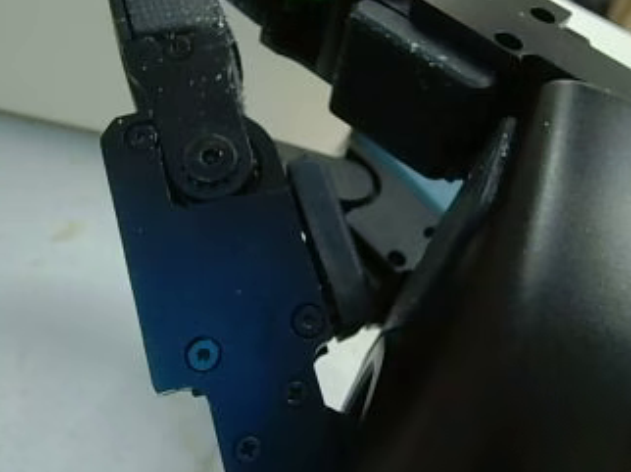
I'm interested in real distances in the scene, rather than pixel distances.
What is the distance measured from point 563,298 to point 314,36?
0.225 feet

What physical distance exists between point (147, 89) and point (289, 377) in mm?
43

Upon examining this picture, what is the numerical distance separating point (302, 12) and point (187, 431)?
11.5 cm

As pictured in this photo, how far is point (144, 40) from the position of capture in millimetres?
79

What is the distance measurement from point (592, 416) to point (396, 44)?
0.203ft

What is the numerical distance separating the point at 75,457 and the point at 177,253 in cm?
9.8

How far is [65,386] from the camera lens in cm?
16.3

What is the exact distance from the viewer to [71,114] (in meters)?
0.21

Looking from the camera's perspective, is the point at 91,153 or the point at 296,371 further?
the point at 91,153

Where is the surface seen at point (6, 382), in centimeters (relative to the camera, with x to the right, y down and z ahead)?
(-7.9, 3.8, 15.9)

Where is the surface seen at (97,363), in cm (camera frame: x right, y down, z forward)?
(-6.0, 3.5, 16.9)

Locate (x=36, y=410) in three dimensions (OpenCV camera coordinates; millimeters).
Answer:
(-70, 44, 156)

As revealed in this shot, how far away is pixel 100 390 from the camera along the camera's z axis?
165 mm

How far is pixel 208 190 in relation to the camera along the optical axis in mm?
80

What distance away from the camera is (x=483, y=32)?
0.310ft

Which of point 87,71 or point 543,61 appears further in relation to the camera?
point 87,71

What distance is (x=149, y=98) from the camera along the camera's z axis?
3.13 inches

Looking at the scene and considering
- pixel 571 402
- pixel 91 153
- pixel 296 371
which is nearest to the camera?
pixel 571 402

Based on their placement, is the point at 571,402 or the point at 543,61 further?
the point at 543,61

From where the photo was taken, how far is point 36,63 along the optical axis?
0.656 ft

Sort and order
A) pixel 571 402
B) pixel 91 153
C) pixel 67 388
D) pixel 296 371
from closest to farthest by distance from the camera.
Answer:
pixel 571 402 < pixel 296 371 < pixel 67 388 < pixel 91 153

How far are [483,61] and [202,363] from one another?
0.211ft

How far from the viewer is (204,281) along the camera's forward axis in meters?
0.08
